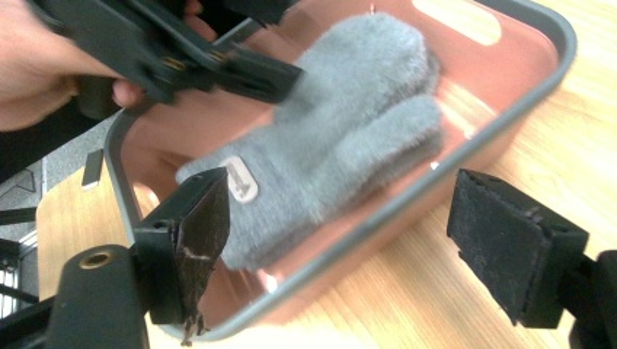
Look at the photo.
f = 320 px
- How far back from the lens is the small pale label? It may not be in the frame, in which case answer 'missing'.
- Approximately 204 mm.
- Find the depth of pixel <507, 103>.
- Approximately 234 mm.
- Report the point-to-point distance between pixel <476, 41> and pixel <592, 31>.
- Approximately 122 mm.
- Is the mitten located at <349, 118> more distant from the camera than 100 mm? It may not be in the frame, in which case answer 'missing'.
- Yes.
